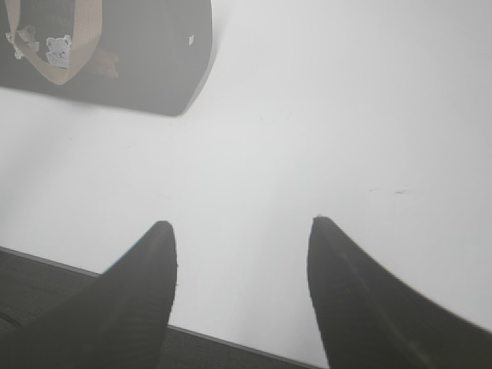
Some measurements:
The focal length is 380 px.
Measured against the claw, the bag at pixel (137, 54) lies left.
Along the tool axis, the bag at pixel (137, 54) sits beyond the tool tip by 11.3in.
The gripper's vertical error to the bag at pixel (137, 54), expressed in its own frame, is 0.9in up.
